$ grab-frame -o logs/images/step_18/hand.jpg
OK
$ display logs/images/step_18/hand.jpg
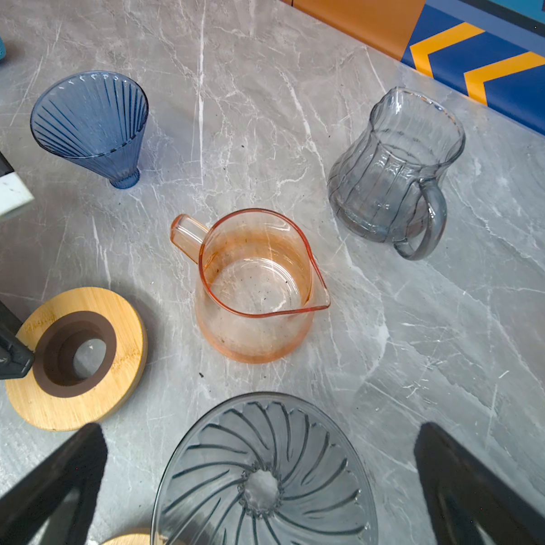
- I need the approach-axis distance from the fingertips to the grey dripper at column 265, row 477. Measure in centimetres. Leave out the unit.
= 6.9
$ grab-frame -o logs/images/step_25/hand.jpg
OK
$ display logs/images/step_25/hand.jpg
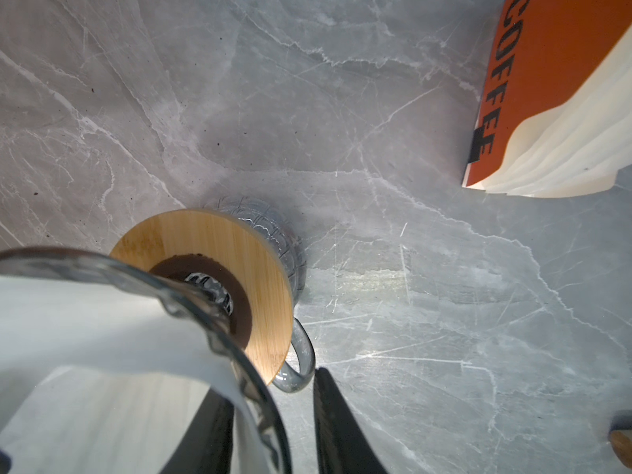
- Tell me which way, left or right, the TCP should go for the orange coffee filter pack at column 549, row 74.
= right
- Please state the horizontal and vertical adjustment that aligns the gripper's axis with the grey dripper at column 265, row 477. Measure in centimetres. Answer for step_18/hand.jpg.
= right 0.2, down 13.9
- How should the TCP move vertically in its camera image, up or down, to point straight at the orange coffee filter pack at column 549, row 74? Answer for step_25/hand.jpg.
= up
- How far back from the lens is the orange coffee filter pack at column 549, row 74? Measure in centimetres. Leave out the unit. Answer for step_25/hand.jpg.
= 13.7
